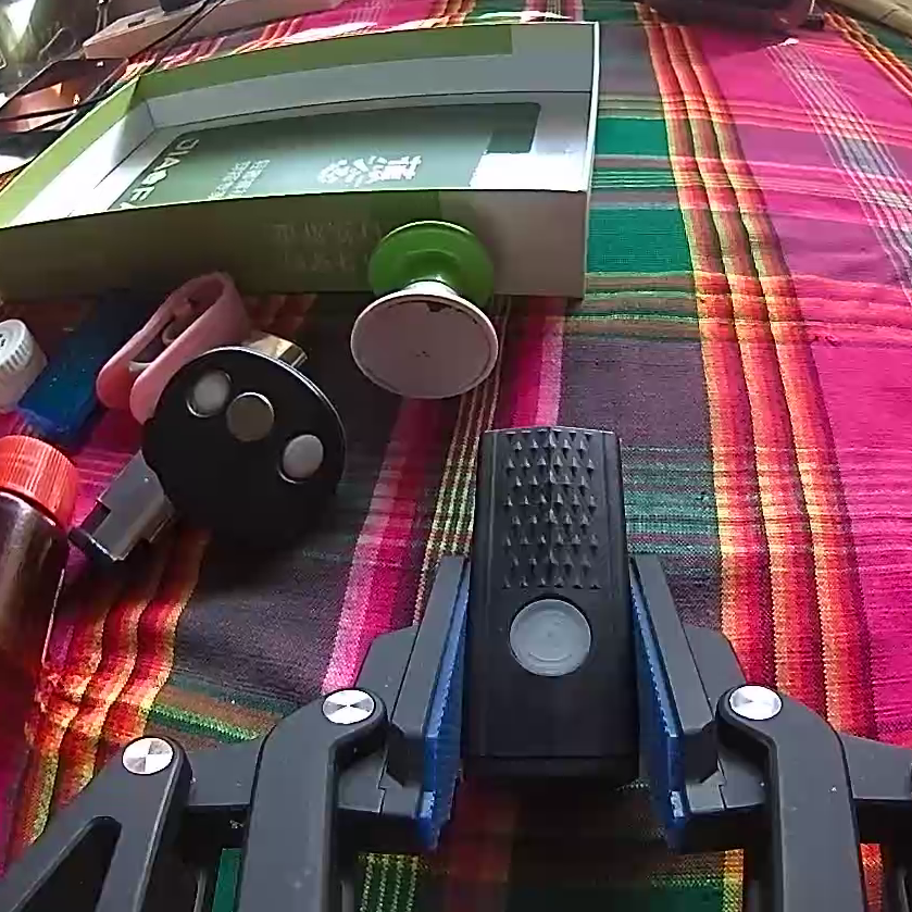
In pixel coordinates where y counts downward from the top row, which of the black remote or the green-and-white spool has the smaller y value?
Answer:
The green-and-white spool.
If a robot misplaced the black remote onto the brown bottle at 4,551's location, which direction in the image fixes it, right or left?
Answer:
Right.
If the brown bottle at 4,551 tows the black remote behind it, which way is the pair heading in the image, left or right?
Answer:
Left.
